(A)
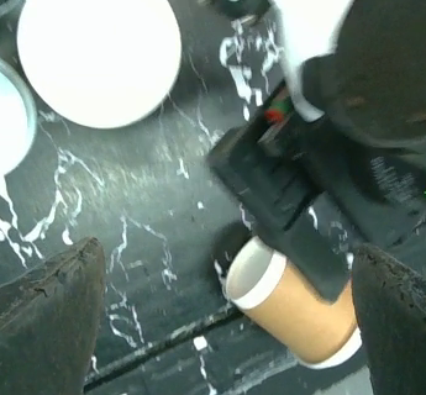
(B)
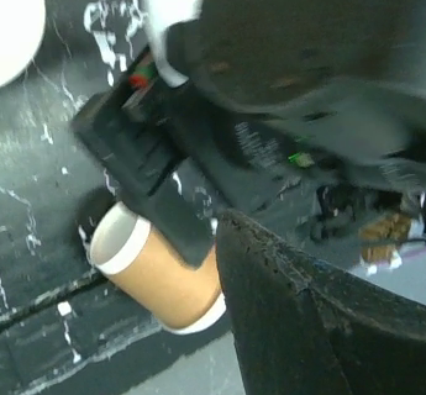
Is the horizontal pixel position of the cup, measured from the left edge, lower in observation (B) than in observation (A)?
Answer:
Yes.
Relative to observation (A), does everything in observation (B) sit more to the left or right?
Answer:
Left.
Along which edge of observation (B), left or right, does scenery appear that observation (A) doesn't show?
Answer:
Right.
